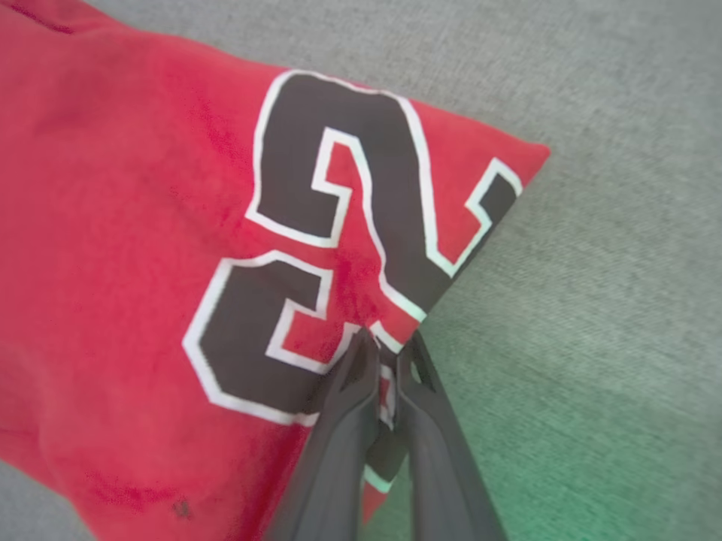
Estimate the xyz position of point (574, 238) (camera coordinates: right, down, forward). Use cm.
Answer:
(6.0, -0.9, 10.1)

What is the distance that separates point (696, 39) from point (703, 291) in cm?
8.5

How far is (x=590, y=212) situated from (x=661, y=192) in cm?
2.1

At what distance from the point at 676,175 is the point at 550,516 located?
0.100m

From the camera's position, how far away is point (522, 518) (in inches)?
3.57

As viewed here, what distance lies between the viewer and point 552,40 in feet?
0.385

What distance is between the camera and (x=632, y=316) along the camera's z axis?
94 millimetres

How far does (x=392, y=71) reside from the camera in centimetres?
12.4

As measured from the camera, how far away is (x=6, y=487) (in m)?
0.131

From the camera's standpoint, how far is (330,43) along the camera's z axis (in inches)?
5.17

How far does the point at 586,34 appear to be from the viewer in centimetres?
11.6

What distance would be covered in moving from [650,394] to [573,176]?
63 mm

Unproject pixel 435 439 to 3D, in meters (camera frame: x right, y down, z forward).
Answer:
(0.012, 0.028, 0.062)

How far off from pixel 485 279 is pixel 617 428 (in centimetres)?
5.0

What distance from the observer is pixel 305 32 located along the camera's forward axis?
0.441 ft

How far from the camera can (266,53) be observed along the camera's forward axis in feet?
0.443

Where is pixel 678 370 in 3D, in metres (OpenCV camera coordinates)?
(0.082, 0.026, 0.090)

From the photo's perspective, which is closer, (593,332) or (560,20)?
(593,332)

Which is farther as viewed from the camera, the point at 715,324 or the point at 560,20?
the point at 560,20

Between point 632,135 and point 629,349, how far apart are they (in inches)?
2.50

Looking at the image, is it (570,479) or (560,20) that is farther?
(560,20)
